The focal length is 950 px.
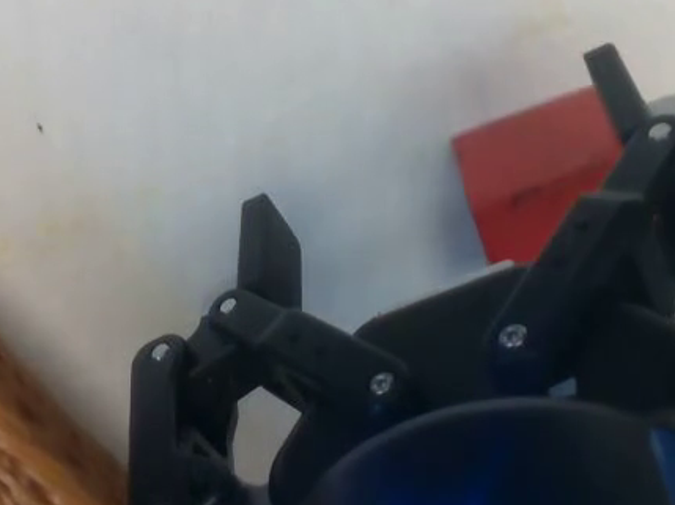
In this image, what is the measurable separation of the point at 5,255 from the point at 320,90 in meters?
0.125

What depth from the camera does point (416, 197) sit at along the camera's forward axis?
324 mm

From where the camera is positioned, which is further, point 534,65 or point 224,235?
point 224,235

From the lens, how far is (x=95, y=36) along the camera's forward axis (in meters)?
0.296

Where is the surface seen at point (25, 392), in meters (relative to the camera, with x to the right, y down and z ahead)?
(-0.114, 0.051, 0.347)

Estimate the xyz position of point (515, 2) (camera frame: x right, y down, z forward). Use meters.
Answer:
(0.053, -0.075, 0.293)

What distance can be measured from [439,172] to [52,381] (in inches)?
6.49

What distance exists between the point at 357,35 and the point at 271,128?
0.041 metres

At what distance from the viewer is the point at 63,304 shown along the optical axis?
342 millimetres

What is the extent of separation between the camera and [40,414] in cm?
34.8

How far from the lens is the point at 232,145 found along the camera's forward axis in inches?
12.35

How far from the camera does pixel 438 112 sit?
0.309 meters

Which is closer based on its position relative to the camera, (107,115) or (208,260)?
(107,115)

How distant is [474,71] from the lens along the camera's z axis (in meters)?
0.303

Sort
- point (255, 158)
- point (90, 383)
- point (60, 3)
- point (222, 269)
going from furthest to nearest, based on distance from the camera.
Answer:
1. point (90, 383)
2. point (222, 269)
3. point (255, 158)
4. point (60, 3)

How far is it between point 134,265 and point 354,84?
0.331ft

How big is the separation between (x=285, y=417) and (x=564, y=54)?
169 mm

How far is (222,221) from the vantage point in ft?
1.072

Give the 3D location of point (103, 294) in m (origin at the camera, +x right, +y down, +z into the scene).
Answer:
(-0.084, 0.015, 0.341)

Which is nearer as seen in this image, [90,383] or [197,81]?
[197,81]

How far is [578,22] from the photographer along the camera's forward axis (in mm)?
296

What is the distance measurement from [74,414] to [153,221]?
0.092 meters

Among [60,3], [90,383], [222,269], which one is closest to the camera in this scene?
[60,3]
